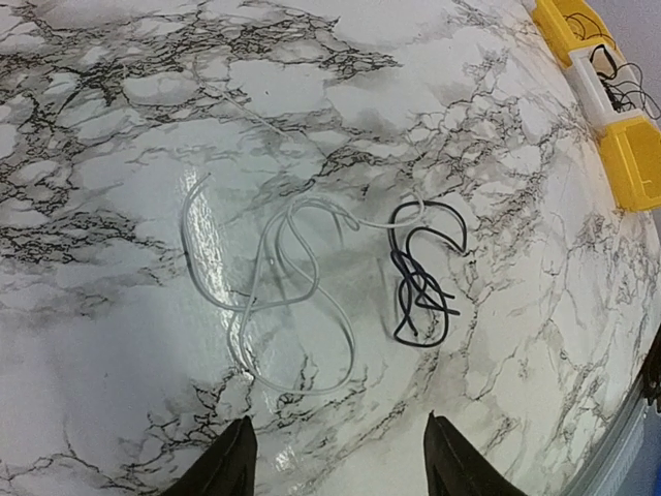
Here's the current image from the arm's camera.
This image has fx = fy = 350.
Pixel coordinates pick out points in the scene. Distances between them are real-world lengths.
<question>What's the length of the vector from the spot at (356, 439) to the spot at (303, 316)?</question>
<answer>2.7 in</answer>
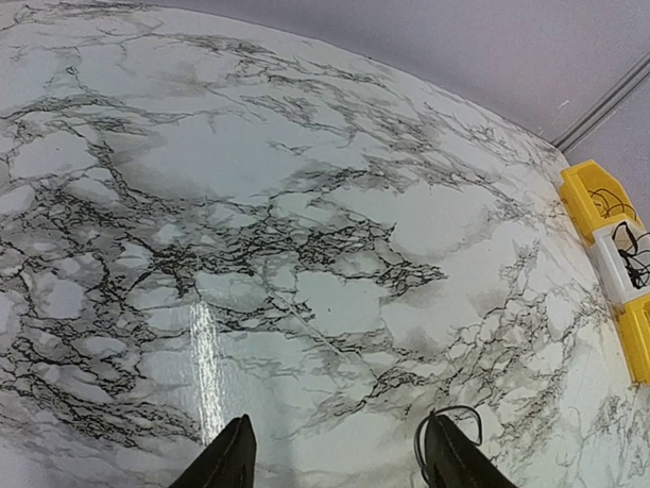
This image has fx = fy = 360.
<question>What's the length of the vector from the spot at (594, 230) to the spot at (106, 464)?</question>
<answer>23.6 in</answer>
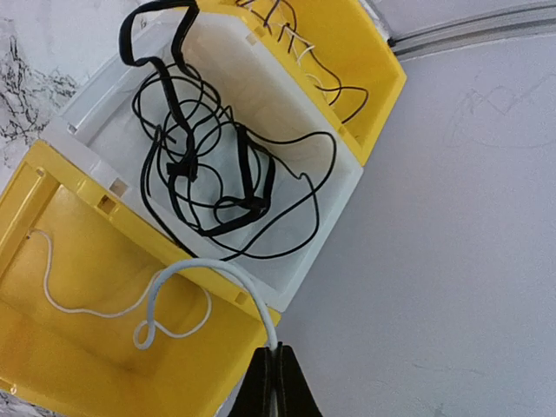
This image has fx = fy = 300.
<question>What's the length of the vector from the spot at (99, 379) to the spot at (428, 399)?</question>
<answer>9.3 in</answer>
